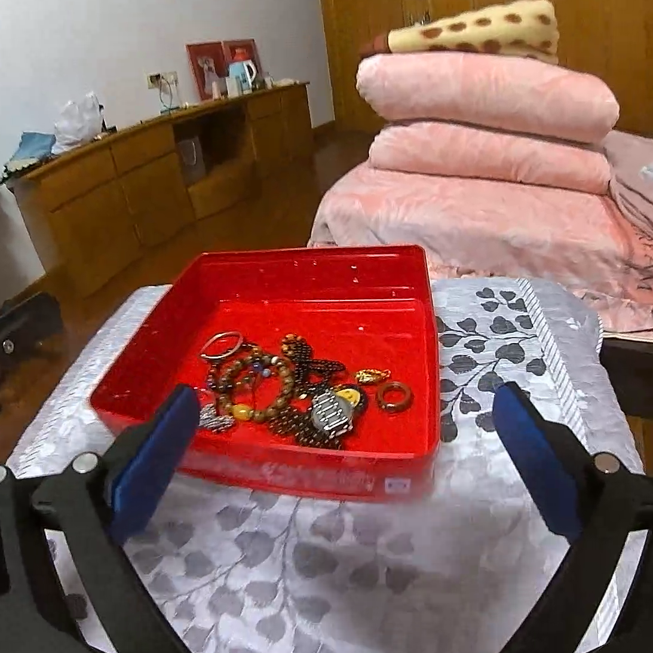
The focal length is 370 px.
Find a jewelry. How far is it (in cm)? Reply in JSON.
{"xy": [403, 403], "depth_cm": 27.2}
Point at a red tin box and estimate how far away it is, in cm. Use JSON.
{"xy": [360, 306], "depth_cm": 38.8}
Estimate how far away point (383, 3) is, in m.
2.838
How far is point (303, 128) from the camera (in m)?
2.605
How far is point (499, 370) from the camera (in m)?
0.293
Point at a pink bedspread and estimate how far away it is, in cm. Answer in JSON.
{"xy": [416, 147], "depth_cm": 83.8}
